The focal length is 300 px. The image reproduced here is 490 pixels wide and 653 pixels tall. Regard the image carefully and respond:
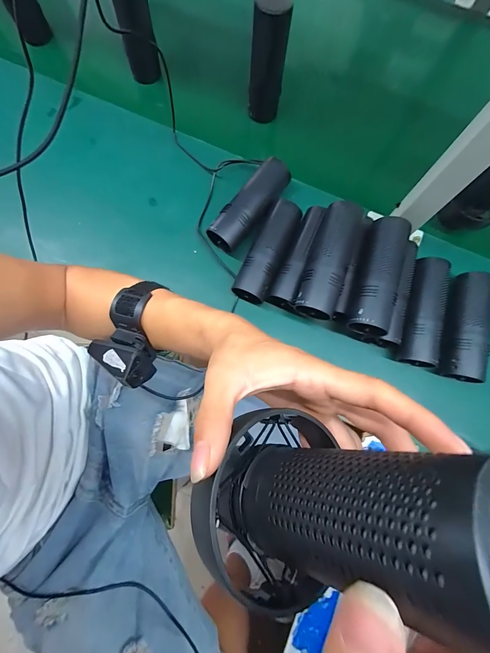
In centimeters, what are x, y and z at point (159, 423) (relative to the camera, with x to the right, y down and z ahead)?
(-10.3, 11.8, 36.2)

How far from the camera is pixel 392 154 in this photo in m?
0.827

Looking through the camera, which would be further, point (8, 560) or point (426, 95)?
point (426, 95)

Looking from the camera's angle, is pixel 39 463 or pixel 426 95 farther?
pixel 426 95

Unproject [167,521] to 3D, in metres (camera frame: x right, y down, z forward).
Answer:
(-0.130, 0.327, 0.502)

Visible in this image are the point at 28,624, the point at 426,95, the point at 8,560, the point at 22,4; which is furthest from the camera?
the point at 426,95

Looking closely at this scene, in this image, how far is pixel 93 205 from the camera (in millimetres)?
521

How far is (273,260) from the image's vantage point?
44.9 cm

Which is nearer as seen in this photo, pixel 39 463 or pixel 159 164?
pixel 39 463

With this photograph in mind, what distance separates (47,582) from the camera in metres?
0.348

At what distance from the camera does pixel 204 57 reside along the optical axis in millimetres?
604

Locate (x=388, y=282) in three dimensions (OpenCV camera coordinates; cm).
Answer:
(19.0, -5.9, 39.6)

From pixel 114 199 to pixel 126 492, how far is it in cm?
46.5

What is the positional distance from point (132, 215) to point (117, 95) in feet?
0.901

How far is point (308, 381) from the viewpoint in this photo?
6.84 inches

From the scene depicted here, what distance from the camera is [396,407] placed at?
0.486 ft

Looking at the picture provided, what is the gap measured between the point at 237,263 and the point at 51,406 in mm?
326

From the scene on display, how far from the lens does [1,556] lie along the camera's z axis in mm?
294

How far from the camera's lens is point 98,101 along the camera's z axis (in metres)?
0.563

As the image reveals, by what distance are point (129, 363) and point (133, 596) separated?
0.324 meters

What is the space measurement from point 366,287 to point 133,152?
1.533 ft

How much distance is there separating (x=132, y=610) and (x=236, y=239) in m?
0.514

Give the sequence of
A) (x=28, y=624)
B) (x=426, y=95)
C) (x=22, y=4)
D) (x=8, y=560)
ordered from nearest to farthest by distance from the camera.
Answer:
(x=8, y=560)
(x=28, y=624)
(x=22, y=4)
(x=426, y=95)
